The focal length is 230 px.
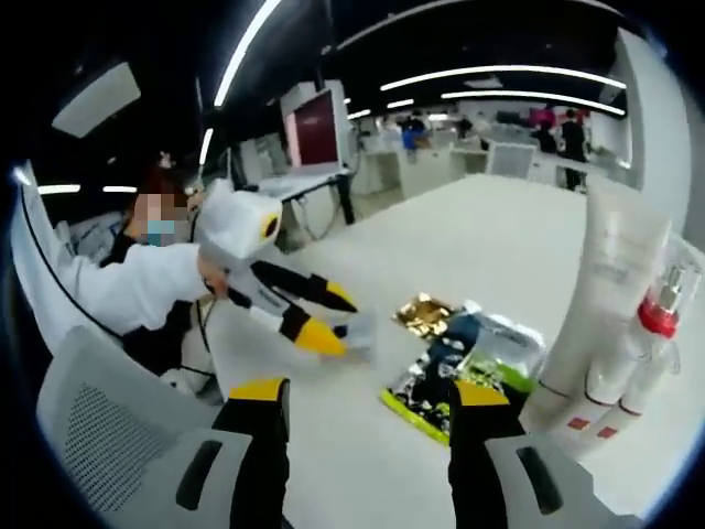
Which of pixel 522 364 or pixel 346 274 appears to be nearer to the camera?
pixel 522 364

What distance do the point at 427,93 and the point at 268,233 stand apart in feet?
15.751

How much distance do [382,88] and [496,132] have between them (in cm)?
232.2

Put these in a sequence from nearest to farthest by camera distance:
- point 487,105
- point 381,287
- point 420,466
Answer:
point 420,466
point 381,287
point 487,105

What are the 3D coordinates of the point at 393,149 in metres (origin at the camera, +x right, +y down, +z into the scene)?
(0.347, -1.618, 2.683)

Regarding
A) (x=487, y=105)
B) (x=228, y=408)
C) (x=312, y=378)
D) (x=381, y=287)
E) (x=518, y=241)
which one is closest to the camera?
(x=228, y=408)

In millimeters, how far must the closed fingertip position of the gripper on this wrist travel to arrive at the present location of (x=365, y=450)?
93

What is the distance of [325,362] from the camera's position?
0.244 metres

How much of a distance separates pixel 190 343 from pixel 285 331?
2.032 ft

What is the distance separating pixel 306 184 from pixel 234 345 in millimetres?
422

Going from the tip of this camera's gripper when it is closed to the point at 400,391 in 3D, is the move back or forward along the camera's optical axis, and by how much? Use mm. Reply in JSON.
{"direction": "forward", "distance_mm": 67}

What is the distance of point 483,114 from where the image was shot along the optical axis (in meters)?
3.053

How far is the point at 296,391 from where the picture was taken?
214 mm

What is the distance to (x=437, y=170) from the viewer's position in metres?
2.259

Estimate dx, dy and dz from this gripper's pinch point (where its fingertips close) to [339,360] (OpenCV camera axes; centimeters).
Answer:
(-4.1, 3.8, 11.4)

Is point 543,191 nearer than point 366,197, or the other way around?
point 543,191

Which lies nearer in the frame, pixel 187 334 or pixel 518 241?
pixel 518 241

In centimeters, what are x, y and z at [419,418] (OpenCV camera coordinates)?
(4.4, 12.2, 16.8)

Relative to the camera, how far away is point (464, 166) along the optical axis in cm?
222.6

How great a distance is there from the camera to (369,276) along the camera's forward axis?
374 mm

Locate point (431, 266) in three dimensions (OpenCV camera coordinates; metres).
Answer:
(0.104, -0.014, 0.366)

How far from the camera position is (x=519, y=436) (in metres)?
0.048

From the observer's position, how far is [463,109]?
319.8 cm

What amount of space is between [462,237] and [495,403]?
0.406 metres

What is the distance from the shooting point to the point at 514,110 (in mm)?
2668

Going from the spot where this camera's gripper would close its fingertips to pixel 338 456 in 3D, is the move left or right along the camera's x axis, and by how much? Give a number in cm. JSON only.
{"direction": "left", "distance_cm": 3.5}

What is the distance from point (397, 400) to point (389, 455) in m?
0.053
